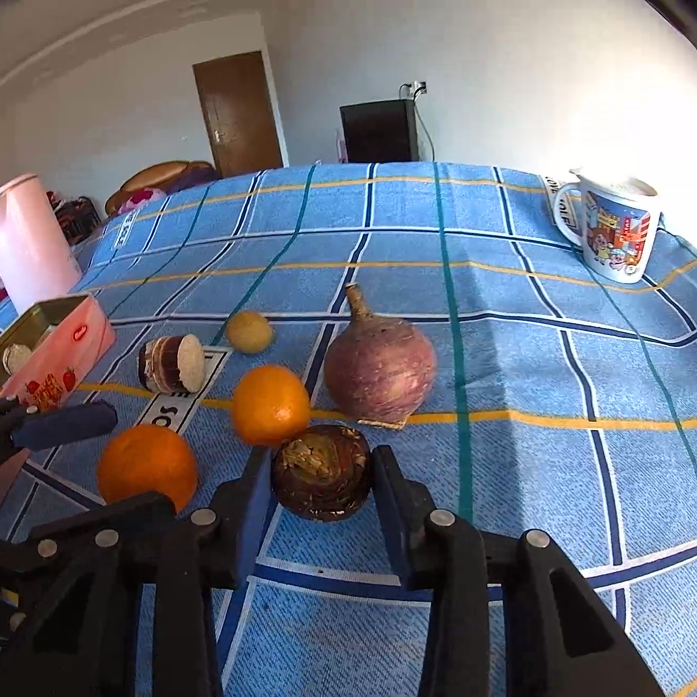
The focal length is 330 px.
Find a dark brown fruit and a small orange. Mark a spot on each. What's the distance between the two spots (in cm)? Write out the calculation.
Dark brown fruit: at (321, 471), depth ≈ 10.5 cm
Small orange: at (271, 405), depth ≈ 13.4 cm
Gap in the image plane ≈ 2.8 cm
Depth gap = 13.4 - 10.5 = 2.9 cm
Total distance = sqrt(gap in the image plane^2 + depth gap^2) = sqrt(2.8^2 + 2.9^2) = 4.0 cm
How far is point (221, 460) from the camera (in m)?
0.148
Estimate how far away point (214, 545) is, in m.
0.069
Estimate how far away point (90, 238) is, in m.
0.478
